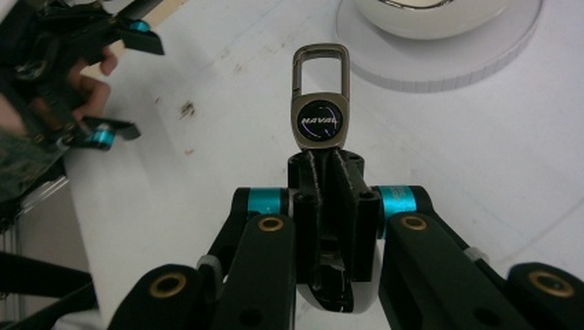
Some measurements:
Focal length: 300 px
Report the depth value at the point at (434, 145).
0.227 meters, roughly.
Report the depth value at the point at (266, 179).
0.264 meters, roughly.
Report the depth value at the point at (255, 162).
0.275 meters, roughly.
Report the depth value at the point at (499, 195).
0.200 meters, roughly.
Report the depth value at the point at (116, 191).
0.320 meters, roughly.
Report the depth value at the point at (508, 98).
0.222 meters, roughly.
